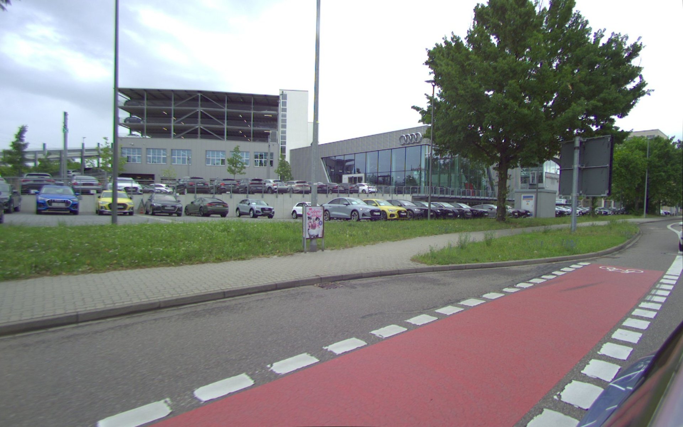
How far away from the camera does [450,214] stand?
24656mm

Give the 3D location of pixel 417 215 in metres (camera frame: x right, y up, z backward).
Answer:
(5.18, -0.40, -22.64)

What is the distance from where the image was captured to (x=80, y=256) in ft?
23.4

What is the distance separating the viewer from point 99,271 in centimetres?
675

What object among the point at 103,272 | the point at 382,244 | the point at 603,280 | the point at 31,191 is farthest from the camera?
the point at 31,191

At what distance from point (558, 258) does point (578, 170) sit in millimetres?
9224

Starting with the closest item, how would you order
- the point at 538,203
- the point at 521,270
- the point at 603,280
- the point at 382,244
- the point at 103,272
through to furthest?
1. the point at 103,272
2. the point at 603,280
3. the point at 521,270
4. the point at 382,244
5. the point at 538,203

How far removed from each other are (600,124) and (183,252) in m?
24.5

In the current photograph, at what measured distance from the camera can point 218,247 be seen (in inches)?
354

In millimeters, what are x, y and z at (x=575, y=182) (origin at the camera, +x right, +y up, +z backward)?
(11730, 1291, -17356)

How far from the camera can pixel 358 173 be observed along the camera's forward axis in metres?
58.2

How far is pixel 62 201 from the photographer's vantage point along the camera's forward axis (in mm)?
19005

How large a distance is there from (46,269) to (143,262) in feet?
5.19

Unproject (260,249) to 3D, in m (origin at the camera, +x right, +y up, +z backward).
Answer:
(-2.02, -1.03, -9.40)

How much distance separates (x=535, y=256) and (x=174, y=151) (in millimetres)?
75070

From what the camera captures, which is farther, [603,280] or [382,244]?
[382,244]

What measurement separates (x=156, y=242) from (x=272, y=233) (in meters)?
3.51

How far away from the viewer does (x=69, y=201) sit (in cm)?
1915

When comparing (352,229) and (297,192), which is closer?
(352,229)

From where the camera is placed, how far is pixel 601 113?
18.1 metres

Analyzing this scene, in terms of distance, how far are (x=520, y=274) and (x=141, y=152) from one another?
260ft

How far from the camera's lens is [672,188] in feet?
178

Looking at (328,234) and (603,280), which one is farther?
(328,234)
